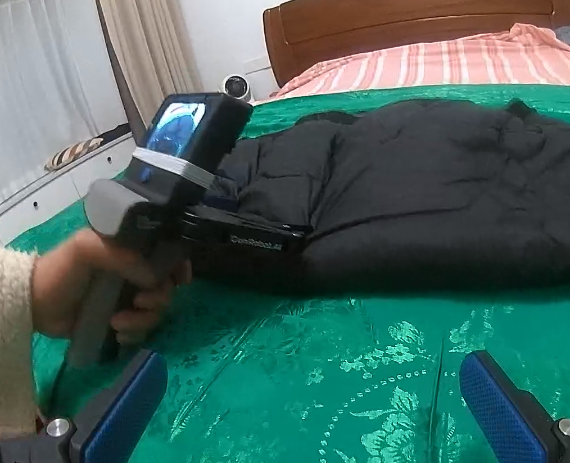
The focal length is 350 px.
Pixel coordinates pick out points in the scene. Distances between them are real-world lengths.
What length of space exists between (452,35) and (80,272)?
1.807 meters

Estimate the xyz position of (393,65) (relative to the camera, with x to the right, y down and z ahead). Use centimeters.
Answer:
(44.6, -71.3, 130.1)

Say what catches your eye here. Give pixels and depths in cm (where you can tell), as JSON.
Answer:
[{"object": "green bedspread", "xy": [364, 400], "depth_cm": 14.5}, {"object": "black padded jacket", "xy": [448, 192]}]

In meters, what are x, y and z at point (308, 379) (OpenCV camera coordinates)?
(0.012, 0.076, 0.167)

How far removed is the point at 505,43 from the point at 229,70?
1764 mm

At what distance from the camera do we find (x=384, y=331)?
18.0cm

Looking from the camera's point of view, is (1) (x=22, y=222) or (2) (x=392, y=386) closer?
(2) (x=392, y=386)

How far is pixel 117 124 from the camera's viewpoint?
7.433ft

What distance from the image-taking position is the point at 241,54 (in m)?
2.128

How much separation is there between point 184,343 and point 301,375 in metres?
0.093

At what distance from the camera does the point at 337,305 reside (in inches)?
8.34

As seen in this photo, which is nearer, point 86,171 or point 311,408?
point 311,408

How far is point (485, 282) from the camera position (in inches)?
7.07

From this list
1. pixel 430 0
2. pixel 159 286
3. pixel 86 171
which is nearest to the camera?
pixel 159 286

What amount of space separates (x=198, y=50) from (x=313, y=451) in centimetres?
267.5

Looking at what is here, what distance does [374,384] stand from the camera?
0.497 ft

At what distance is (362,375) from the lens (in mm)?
158

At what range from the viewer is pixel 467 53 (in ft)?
3.848
